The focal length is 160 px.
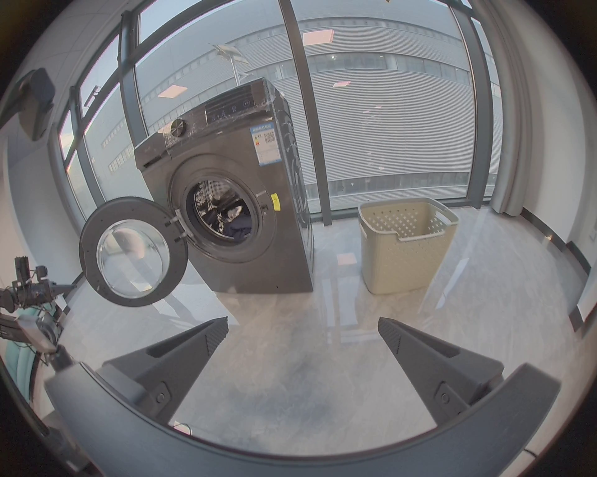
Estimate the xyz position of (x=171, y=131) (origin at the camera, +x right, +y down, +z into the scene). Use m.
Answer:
(-0.402, -0.337, 0.364)

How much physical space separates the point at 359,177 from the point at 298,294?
3.066ft

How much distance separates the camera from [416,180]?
3.608ft

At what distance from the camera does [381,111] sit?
83.3 cm

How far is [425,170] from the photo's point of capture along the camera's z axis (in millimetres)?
1037

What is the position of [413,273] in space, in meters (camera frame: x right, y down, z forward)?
(0.467, 0.146, 0.570)

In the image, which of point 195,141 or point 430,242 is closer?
point 195,141

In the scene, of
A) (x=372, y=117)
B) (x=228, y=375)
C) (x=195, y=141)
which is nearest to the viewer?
(x=195, y=141)

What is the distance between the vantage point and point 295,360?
0.510 meters

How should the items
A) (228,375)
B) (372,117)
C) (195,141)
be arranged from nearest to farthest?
(195,141) → (228,375) → (372,117)

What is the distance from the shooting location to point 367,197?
3.994ft

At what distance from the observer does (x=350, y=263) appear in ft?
2.852

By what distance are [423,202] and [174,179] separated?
3.419 feet

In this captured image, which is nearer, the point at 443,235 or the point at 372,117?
the point at 443,235

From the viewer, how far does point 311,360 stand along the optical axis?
0.500 metres

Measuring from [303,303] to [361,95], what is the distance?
1.284 m

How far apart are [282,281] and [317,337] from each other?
28.2 cm

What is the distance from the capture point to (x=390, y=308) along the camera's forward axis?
1.968 ft

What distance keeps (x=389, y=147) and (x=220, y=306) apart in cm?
149.1

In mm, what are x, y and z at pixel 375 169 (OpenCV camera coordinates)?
(561, -514, 1076)

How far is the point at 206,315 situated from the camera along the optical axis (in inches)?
28.92

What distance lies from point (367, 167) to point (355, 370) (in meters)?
1.201

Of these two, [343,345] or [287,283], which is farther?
[287,283]
